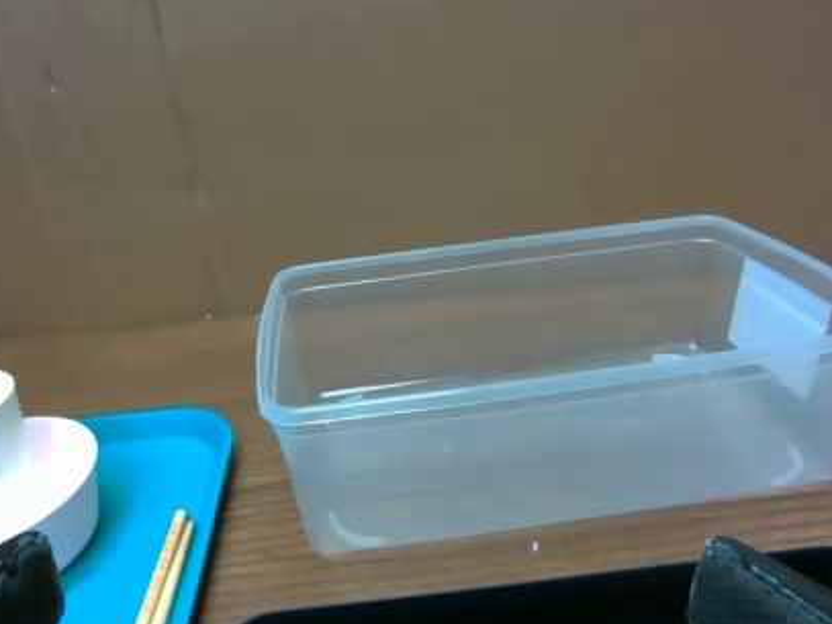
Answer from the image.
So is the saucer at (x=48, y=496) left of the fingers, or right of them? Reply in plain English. My answer: left.
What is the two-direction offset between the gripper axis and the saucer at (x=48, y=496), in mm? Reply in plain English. You'd move 177 mm to the left and 160 mm down.
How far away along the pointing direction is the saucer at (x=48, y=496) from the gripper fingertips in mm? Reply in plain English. 213 mm from the fingertips.
